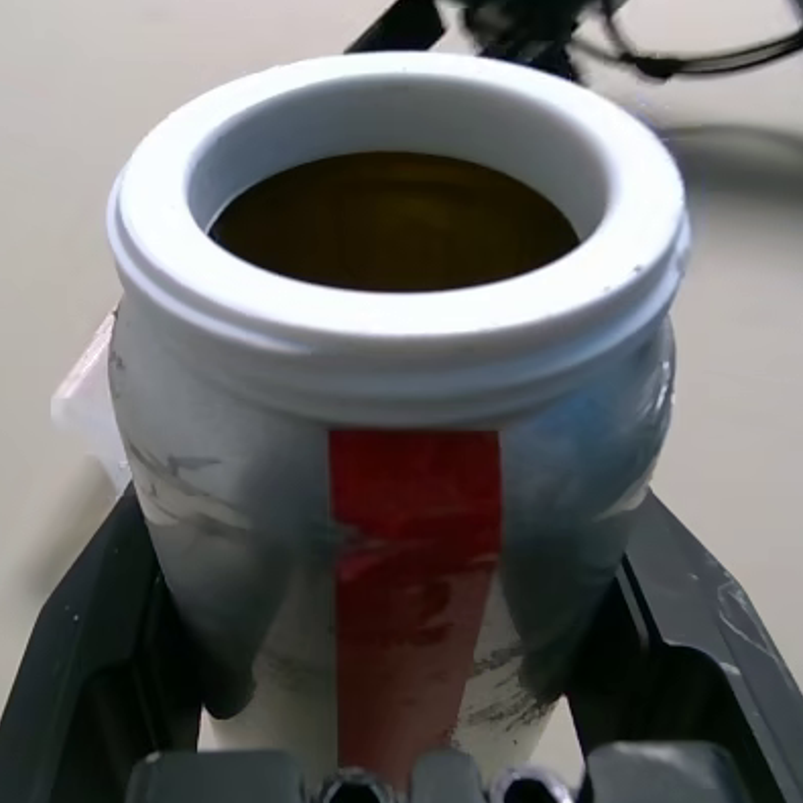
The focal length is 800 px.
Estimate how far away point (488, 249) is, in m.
0.086
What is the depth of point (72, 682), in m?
0.076
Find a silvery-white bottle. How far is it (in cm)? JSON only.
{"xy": [413, 556], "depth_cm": 6.4}
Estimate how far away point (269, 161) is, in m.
0.081
